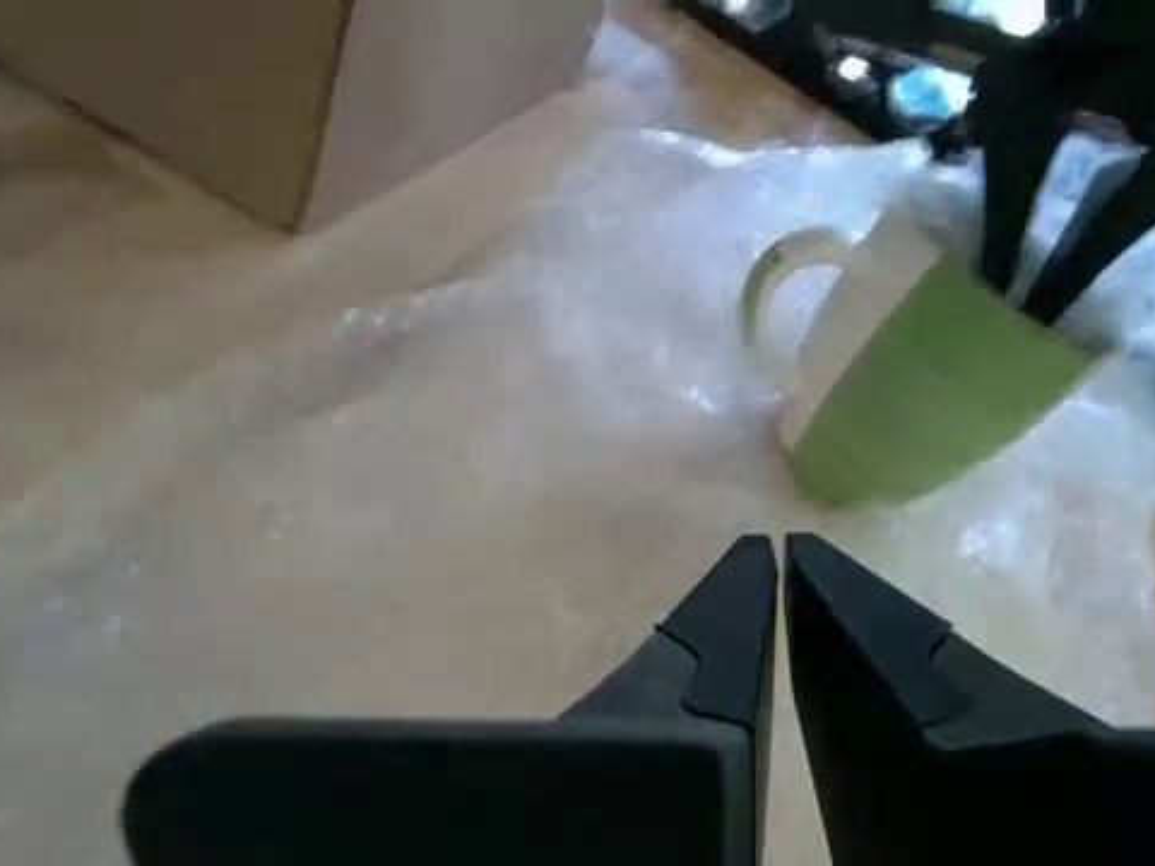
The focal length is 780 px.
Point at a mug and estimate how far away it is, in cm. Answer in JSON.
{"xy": [932, 374], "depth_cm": 24.3}
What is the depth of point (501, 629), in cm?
20.5
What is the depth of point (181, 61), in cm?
22.9
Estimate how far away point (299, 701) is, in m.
0.168
